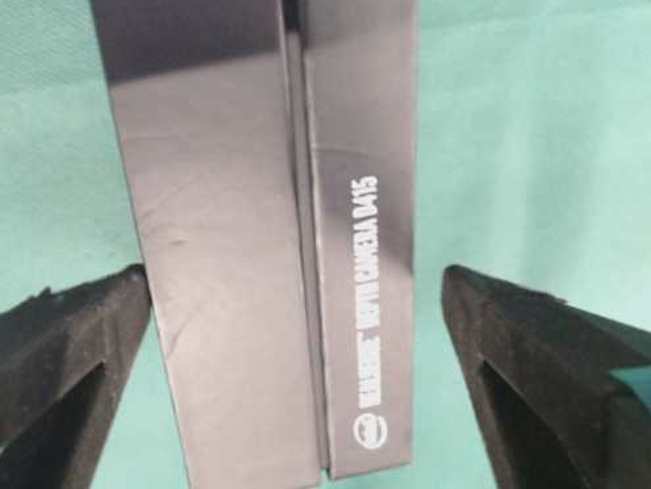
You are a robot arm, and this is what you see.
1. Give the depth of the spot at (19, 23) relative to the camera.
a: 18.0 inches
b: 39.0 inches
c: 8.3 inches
c
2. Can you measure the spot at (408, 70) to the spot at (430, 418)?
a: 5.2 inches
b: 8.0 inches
b
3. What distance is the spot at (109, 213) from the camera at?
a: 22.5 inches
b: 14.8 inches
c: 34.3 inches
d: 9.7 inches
d
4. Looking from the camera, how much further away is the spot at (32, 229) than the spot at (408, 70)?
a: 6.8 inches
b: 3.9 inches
b
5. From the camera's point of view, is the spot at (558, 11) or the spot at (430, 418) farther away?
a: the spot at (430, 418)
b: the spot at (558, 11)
a
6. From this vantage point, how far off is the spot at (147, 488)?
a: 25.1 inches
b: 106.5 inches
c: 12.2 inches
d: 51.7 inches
c
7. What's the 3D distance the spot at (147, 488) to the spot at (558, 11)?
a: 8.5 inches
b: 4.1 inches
a
